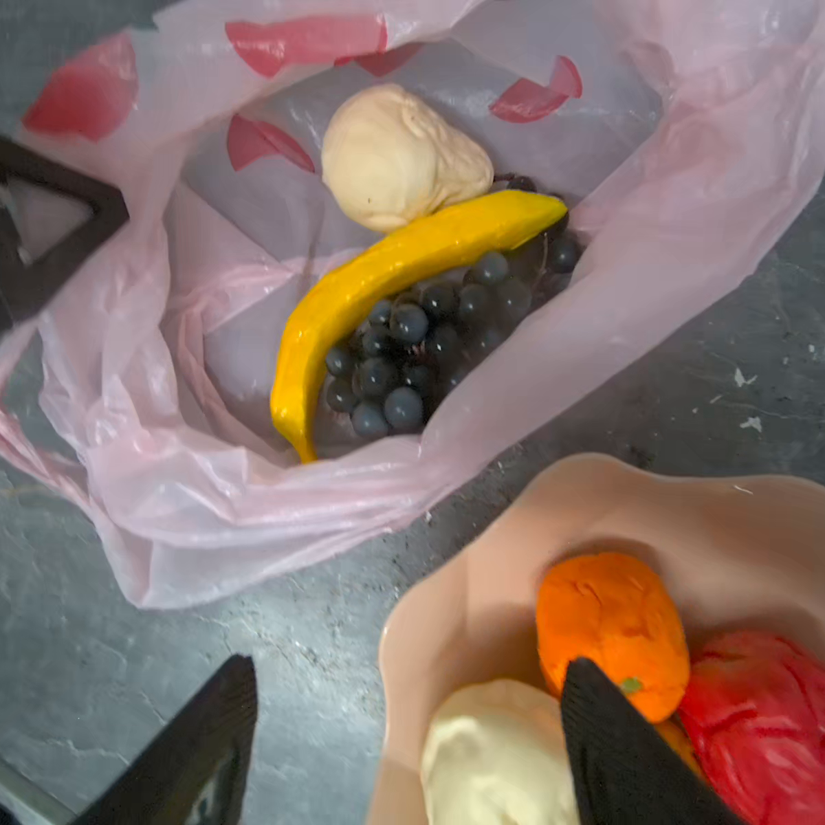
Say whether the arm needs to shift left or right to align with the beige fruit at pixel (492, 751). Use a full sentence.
Measured against the claw, the beige fruit at pixel (492, 751) lies right.
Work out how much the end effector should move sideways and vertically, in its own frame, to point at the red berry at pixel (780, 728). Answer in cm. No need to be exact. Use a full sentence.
Aligning the claw with the red berry at pixel (780, 728) in the end effector's frame takes 14 cm right and 9 cm down.
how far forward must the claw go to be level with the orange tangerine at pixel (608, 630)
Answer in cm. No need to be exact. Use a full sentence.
The fingertips would draw even with the orange tangerine at pixel (608, 630) after a forward move of 6 cm.
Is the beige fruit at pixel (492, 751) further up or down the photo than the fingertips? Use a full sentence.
In the photo, the beige fruit at pixel (492, 751) appears further down.
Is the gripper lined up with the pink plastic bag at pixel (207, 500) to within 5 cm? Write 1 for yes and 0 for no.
0
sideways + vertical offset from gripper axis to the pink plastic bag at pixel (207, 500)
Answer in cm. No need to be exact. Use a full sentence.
The in-plane displacement from the gripper axis to the pink plastic bag at pixel (207, 500) amounts to 9 cm left and 4 cm down.
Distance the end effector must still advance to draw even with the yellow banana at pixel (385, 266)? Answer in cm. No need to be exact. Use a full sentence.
The forward offset of the yellow banana at pixel (385, 266) from the gripper's fingertips along the tool axis is 19 cm.
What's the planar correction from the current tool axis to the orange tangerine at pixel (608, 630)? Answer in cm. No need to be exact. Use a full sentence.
To center the orange tangerine at pixel (608, 630) on the tool axis, the gripper moves 8 cm right and 6 cm down.
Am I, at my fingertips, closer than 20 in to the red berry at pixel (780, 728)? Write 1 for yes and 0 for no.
1
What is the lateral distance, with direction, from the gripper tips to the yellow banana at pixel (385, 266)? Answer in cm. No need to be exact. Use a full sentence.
Lining my fingers up with the yellow banana at pixel (385, 266) takes a sideways move of 1 cm left.
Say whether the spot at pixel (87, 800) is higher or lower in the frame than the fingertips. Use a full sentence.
In the frame, the spot at pixel (87, 800) appears lower than the fingertips.
